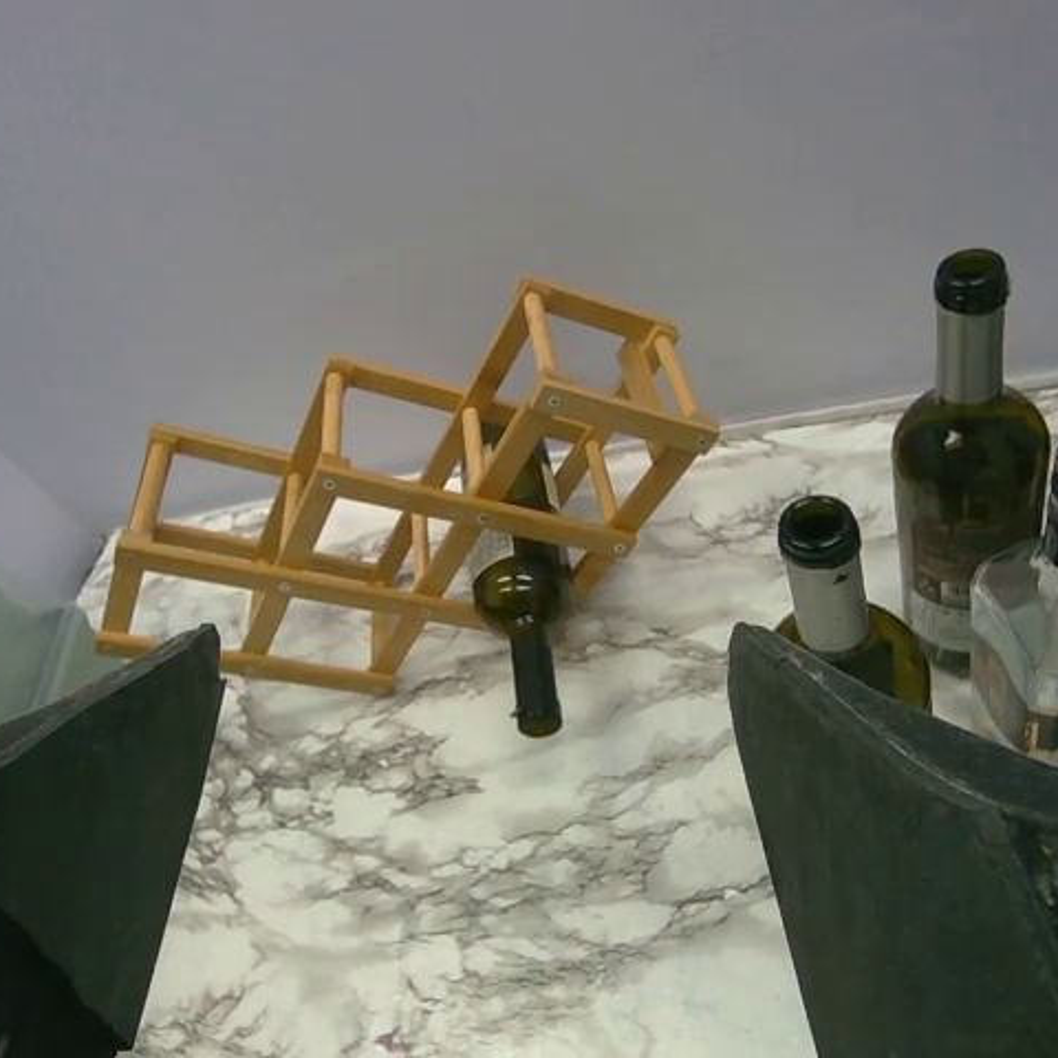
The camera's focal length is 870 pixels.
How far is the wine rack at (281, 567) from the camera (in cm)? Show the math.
True size ≈ 45.5 cm
Edge pixels: (103, 626), (690, 391)
Size in pixels = √((690 − 103)² + (626 − 391)²) = 632 px
Depth = focal length × true size / size in pixels = 870 × 45.5 / 632 = 62.6 cm
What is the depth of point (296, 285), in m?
0.743
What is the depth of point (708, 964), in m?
0.504
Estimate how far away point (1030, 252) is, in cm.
62.0
